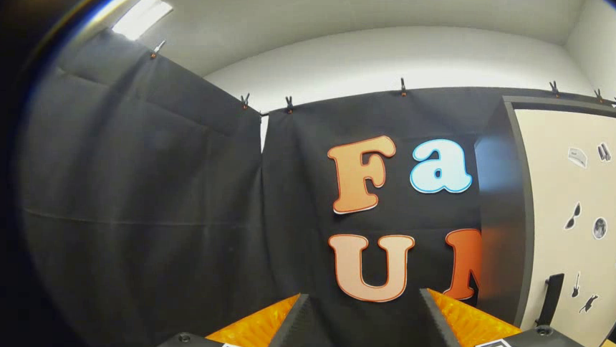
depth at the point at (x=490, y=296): 0.338 meters
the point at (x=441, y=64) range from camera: 1.215 meters
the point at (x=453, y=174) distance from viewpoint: 0.708 meters
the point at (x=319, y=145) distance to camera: 1.012 meters
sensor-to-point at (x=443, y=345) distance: 0.063 meters
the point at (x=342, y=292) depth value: 0.810 meters
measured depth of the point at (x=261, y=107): 1.240 meters
